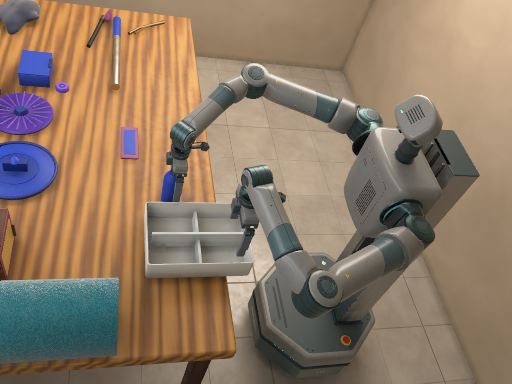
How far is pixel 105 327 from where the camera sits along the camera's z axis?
129.9 cm

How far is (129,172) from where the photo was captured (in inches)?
74.93

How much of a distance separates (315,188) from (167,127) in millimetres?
1303

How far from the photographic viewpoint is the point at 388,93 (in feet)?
11.103

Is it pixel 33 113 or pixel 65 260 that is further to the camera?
pixel 33 113

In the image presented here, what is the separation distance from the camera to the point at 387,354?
98.33 inches

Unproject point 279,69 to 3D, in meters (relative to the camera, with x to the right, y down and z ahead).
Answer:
(0.187, -0.976, 3.884)

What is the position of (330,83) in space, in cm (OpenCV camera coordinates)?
(60.0, -87.4, 392.7)

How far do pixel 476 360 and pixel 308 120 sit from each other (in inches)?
74.64

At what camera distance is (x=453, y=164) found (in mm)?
1528

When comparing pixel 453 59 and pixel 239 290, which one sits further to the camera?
pixel 453 59

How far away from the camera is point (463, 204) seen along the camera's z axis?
2636mm

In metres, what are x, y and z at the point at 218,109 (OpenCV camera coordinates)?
(-0.126, -0.278, 1.642)

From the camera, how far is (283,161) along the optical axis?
126.88 inches

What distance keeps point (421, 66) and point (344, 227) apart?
3.641 feet

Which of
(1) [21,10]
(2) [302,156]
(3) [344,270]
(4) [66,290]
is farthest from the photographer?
(2) [302,156]

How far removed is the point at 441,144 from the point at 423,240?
361 millimetres

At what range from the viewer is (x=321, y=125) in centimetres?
355.8

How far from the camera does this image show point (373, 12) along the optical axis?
360.7cm

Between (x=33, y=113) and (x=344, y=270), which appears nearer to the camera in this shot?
(x=344, y=270)

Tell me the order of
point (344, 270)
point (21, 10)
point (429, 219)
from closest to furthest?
point (344, 270) → point (429, 219) → point (21, 10)

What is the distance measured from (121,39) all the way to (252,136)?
1.155 meters

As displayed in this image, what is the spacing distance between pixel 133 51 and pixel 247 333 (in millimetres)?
1492
